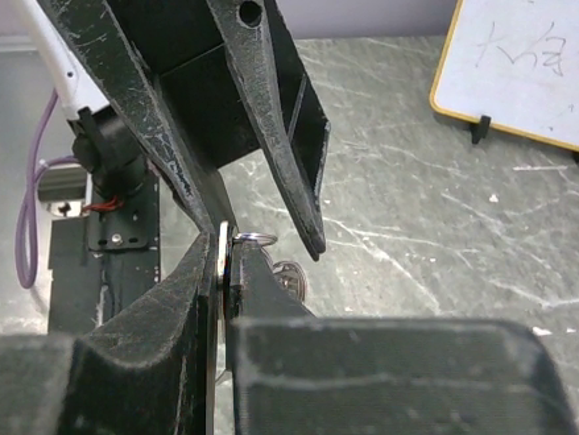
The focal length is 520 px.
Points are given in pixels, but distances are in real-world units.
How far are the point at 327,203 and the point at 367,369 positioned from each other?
0.631 metres

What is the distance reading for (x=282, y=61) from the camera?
0.662 feet

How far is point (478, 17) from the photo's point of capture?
728 mm

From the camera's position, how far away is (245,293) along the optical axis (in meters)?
0.099

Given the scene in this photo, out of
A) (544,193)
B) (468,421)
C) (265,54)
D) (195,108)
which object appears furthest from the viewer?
(544,193)

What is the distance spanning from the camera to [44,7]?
0.167 metres

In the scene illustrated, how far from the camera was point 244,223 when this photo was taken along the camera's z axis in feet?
2.088

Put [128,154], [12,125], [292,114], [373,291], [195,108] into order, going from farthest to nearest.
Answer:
[12,125] > [373,291] > [128,154] > [195,108] > [292,114]

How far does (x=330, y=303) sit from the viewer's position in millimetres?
596

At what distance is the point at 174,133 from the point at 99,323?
16.75 inches

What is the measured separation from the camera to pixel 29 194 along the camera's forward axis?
2.012 feet

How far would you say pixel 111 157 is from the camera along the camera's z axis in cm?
52.3

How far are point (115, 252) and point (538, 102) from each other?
0.597 m

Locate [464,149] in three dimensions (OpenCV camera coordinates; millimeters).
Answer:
(244, -96, 739)

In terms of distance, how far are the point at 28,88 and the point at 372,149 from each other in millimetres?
495

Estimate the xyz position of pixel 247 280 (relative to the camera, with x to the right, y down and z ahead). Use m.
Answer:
(-0.009, 0.013, 0.108)

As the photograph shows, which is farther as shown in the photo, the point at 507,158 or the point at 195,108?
the point at 507,158

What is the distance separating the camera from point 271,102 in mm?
168

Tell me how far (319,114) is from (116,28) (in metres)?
0.089

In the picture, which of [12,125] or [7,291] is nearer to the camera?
[7,291]

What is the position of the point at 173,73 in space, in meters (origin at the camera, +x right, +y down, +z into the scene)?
(-0.046, -0.057, 0.200)

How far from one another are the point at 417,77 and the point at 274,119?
0.695 m

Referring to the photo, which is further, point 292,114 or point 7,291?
point 7,291
